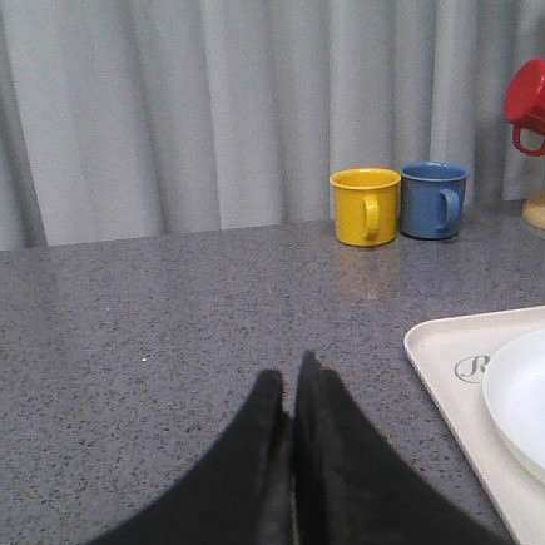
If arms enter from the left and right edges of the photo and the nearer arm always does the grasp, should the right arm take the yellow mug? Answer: yes
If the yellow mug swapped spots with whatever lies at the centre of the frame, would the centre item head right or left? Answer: right
